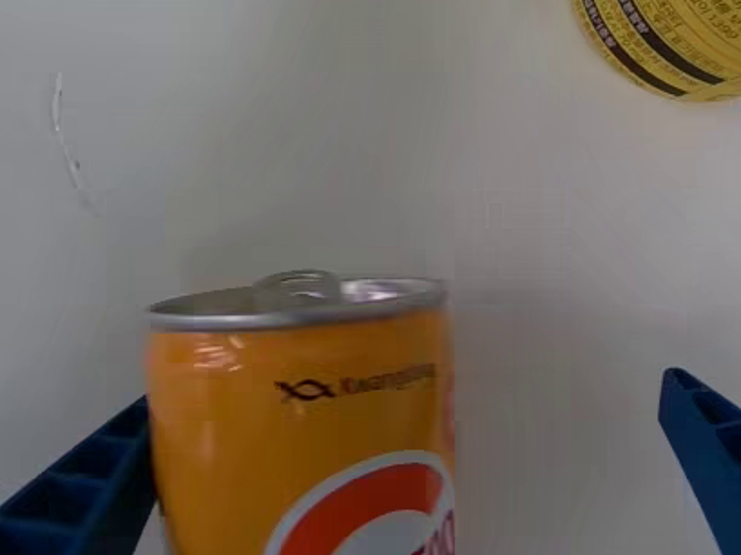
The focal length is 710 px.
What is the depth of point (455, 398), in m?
0.159
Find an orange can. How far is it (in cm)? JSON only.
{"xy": [303, 472], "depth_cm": 9.9}
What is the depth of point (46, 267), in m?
0.142
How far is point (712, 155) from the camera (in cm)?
17.7
